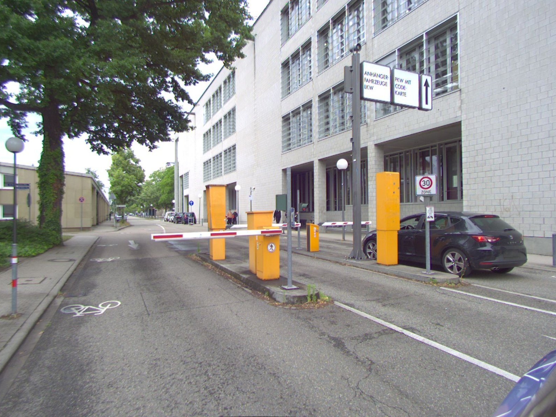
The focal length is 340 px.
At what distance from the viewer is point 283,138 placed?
27.8 meters

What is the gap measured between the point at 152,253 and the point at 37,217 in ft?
19.9

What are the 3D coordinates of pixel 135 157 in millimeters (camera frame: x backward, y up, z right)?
(-46276, 6704, -19638)

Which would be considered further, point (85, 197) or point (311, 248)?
point (85, 197)

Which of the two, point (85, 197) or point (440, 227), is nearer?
point (440, 227)

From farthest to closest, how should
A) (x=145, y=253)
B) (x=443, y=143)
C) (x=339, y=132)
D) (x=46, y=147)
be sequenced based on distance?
1. (x=339, y=132)
2. (x=443, y=143)
3. (x=46, y=147)
4. (x=145, y=253)

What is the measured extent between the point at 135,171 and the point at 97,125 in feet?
92.9

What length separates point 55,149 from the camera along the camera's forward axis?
1448cm

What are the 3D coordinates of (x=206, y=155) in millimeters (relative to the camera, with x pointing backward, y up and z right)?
(-49911, 7453, -10421)

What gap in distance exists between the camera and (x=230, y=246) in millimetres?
14214

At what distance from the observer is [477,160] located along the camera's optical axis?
1322cm

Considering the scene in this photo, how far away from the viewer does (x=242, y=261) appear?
9122 mm

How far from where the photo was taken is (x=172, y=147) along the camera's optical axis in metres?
76.3

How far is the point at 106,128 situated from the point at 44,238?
886cm

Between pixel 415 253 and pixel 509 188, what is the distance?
5.91m

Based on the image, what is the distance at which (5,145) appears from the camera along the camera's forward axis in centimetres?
1120

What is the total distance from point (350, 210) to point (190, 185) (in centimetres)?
4191

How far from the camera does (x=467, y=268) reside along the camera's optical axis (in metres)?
7.09

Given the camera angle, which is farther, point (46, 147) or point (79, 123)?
point (79, 123)

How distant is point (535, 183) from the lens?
1153cm

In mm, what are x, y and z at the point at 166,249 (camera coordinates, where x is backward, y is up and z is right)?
(-13403, -1566, -4389)

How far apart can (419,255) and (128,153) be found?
149 feet

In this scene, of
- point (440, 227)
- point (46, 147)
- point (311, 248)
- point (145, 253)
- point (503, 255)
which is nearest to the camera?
point (503, 255)
